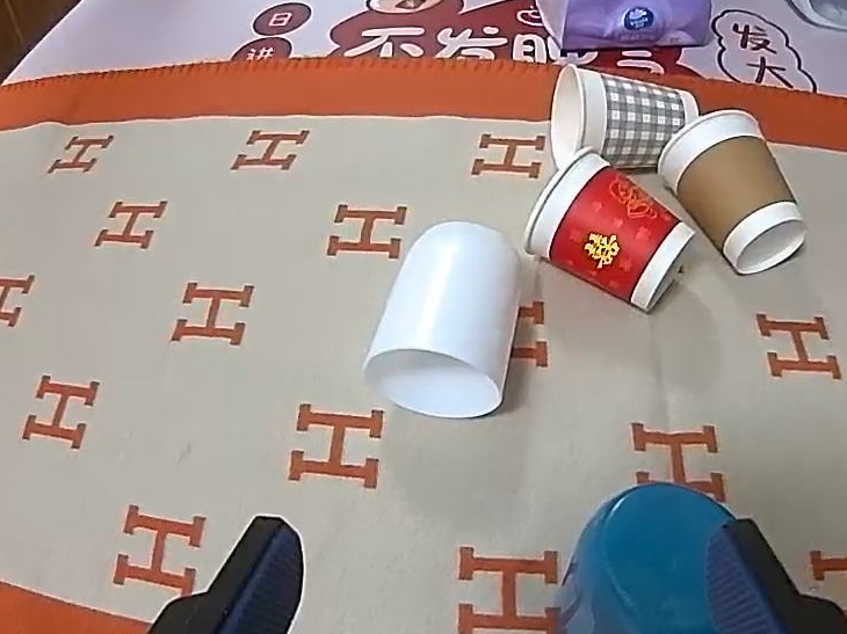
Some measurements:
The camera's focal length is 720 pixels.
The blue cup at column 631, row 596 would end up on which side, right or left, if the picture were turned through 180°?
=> left
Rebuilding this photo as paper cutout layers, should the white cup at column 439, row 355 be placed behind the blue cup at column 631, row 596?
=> yes
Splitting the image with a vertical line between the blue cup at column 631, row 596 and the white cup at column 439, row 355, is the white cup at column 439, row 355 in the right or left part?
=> left
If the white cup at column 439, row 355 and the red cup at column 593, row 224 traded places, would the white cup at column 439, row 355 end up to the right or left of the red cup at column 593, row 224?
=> right
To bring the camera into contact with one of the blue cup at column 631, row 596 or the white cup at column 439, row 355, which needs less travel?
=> the blue cup
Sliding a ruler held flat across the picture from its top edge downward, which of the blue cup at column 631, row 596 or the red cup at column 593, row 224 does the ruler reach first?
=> the red cup
